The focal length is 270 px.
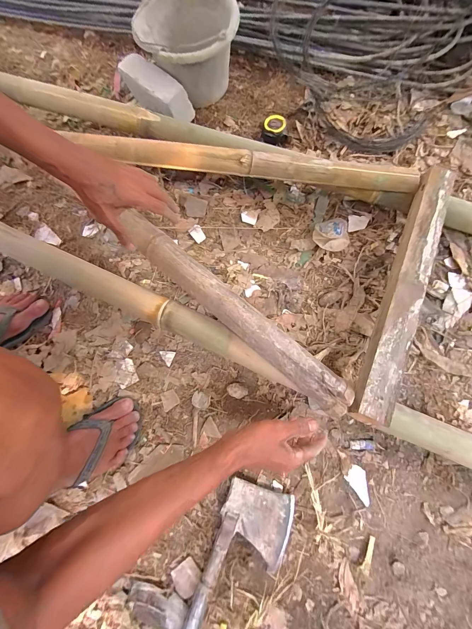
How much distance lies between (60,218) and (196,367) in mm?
522

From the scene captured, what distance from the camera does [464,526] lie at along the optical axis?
0.48 metres

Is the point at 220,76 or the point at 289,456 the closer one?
the point at 289,456

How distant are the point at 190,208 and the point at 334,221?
354mm

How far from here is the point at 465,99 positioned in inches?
30.04

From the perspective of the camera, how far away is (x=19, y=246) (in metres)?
0.56

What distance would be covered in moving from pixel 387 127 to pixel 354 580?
1.02 m

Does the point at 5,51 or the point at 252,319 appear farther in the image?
the point at 5,51

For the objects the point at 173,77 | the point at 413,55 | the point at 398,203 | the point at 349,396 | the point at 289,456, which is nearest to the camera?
the point at 289,456

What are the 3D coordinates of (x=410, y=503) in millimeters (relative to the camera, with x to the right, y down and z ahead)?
(317, 343, 498)

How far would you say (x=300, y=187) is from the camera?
0.71 metres

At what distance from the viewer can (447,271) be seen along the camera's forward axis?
625 mm

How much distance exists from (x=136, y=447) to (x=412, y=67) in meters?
1.21

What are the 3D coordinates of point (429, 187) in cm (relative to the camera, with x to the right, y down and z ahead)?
(40.4, -26.6, 57.4)

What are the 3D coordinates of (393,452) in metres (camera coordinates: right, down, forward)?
(0.301, 0.263, 0.524)

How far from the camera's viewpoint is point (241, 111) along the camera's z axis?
78.8cm

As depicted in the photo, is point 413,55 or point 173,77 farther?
point 413,55

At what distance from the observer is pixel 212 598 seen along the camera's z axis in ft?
1.51

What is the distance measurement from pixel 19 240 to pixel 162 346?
0.36m

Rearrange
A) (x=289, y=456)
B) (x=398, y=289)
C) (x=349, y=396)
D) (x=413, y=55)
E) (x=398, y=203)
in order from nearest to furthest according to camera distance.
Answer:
(x=289, y=456)
(x=349, y=396)
(x=398, y=289)
(x=398, y=203)
(x=413, y=55)

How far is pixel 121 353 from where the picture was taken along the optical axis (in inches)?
23.41

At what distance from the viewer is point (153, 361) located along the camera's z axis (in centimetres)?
58.8

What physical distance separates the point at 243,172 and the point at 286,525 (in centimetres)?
67.8
